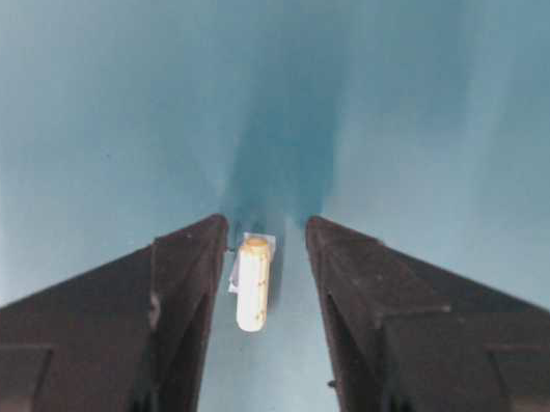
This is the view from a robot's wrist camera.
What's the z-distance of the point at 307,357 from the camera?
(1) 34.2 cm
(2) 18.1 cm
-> 2
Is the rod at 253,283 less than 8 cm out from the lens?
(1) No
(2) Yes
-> 1
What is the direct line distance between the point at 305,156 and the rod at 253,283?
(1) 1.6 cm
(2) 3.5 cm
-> 2
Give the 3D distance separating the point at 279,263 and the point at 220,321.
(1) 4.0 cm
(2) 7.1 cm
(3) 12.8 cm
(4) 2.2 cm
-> 4
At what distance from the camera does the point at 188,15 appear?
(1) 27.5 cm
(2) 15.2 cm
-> 2
